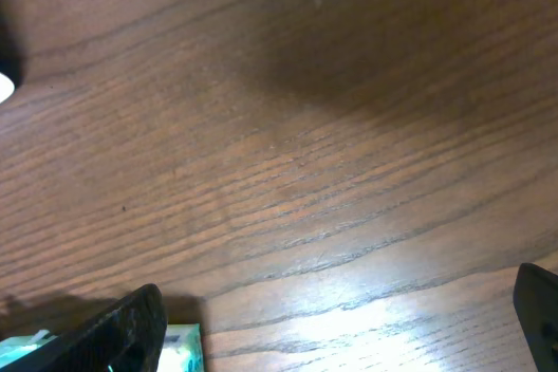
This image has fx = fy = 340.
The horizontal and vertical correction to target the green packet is 7.7 centimetres to the left and 8.3 centimetres down.
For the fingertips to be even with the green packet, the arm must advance 5.3 centimetres.
